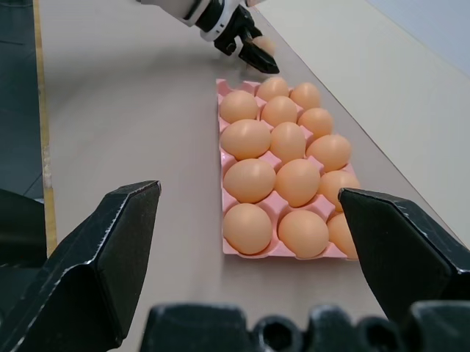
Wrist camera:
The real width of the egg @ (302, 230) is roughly 0.040 m.
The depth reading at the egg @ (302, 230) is 0.234 m.
